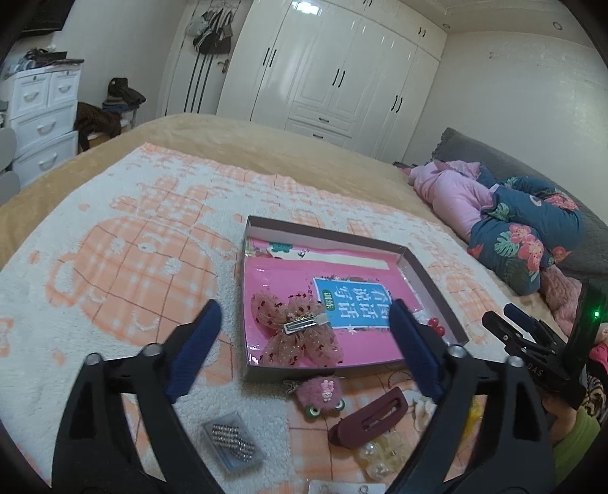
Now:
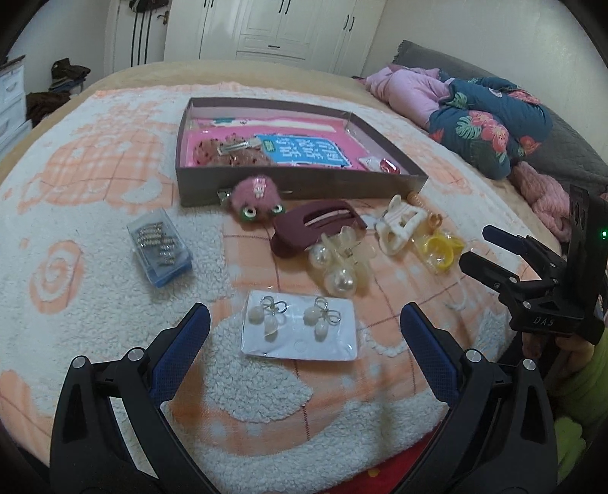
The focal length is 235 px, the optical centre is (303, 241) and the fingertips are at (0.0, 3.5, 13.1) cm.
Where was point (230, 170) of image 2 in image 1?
[302, 371]
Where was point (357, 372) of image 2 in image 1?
out of view
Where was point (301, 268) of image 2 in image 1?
[350, 453]
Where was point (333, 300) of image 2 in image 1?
[372, 484]
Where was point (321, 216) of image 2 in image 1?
[377, 420]
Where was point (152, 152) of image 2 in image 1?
[205, 287]
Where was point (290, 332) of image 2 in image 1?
out of view
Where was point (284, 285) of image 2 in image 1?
[335, 469]
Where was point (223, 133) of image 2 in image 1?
[282, 275]
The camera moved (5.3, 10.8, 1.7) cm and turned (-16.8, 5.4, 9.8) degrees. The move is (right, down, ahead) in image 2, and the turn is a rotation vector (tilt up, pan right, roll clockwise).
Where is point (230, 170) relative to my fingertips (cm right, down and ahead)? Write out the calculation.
Match in image 1: (302, 371)
Lens distortion: too large to triangulate
Estimated depth ≈ 17.4 cm
Right of the camera ≈ -5.8 cm
Down from the camera ≈ -5.6 cm
Offset = (right, down, depth) − fingertips = (-5.8, -5.6, 17.4) − (0.0, 3.5, 13.1) = (-5.8, -9.1, 4.3) cm
Would closing now pinch that exact spot? no
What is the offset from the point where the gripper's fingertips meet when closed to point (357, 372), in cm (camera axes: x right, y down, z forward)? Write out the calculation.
Match in image 1: out of view, so can't triangulate
Estimated depth ≈ 12.1 cm
Right of the camera ≈ 3.2 cm
Down from the camera ≈ 7.7 cm
Offset = (right, down, depth) − fingertips = (3.2, 7.7, 12.1) − (0.0, 3.5, 13.1) = (3.2, 4.2, -1.0) cm
Would closing now pinch that exact spot? no
